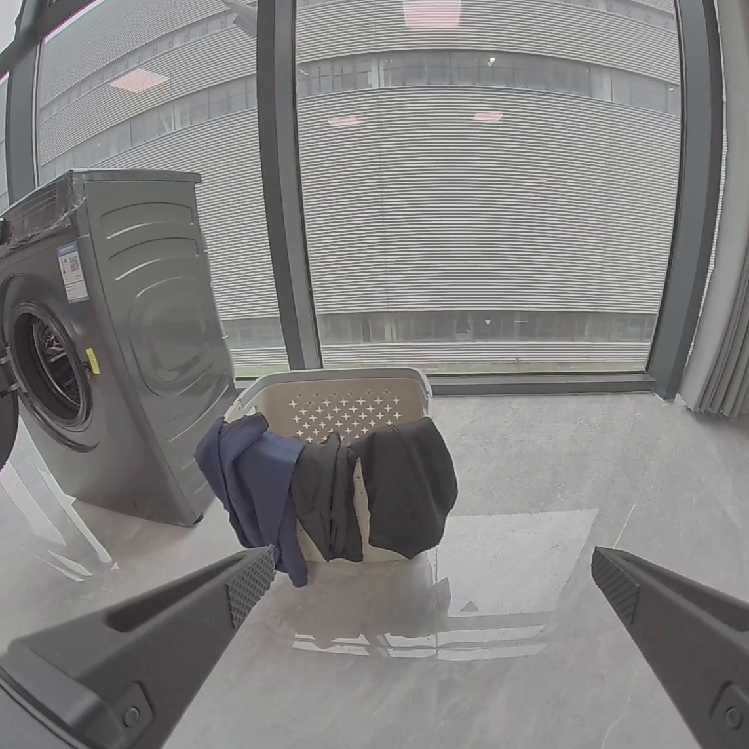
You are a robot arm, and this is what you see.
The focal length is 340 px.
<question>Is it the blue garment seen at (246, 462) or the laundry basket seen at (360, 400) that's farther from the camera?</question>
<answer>It would be the laundry basket.</answer>
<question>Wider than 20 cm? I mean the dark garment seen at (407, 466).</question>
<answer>no</answer>
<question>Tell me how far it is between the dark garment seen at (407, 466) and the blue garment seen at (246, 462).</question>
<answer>Straight line: 25.6 cm.</answer>
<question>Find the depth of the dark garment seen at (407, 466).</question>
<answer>Close to 51.4 cm.</answer>
